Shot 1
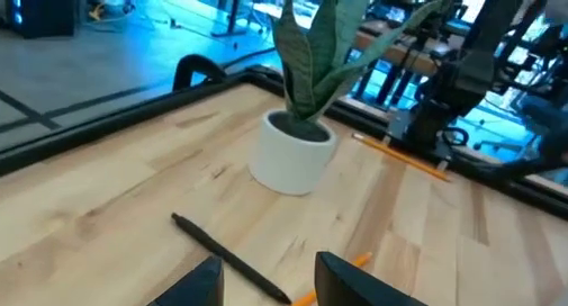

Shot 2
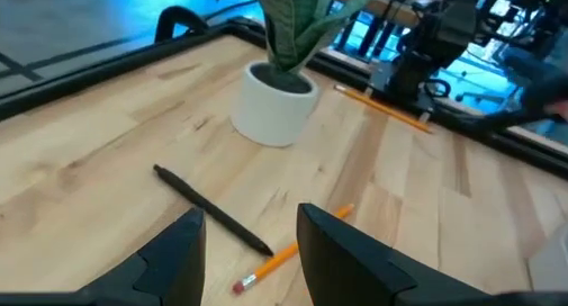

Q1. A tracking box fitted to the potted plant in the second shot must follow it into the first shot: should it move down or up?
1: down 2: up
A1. 1

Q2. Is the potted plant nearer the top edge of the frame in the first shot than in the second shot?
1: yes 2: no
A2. 2

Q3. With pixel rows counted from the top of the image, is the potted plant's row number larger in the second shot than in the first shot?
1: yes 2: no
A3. 2

